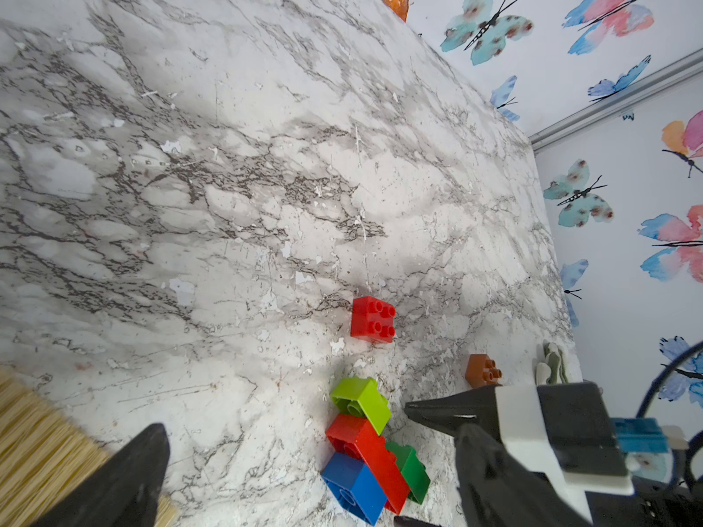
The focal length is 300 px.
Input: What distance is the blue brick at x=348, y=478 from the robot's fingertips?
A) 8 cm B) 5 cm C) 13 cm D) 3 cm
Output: C
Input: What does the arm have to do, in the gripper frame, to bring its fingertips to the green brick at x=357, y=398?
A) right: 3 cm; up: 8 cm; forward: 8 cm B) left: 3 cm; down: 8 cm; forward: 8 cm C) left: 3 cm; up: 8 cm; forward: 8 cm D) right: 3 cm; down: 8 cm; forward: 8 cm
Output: D
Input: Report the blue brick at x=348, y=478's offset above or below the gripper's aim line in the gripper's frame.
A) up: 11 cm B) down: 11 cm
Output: B
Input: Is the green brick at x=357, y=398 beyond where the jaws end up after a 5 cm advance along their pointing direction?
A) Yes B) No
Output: A
